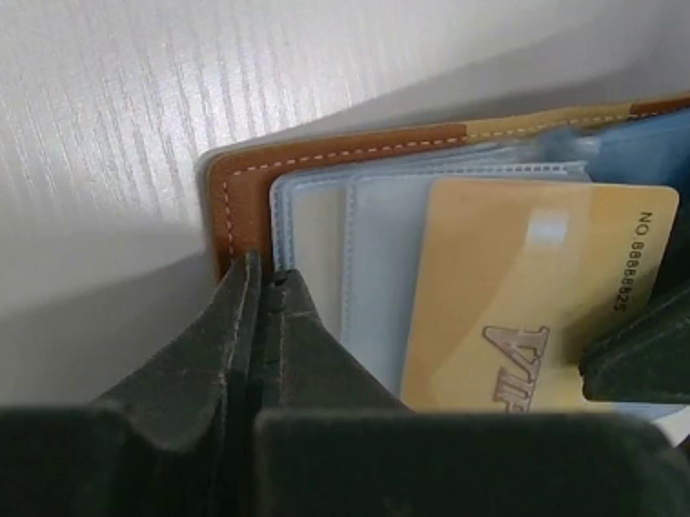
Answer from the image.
(1) Depth of pixel (366, 315) from the viewer (cm)? Format: JSON
Solution: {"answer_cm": 15.7}
(2) the depth at pixel (175, 135) (cm)? Format: JSON
Solution: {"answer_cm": 13.4}
(3) I need to know if pixel (272, 312) is closer than 20 cm to the camera. Format: JSON
Solution: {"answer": true}
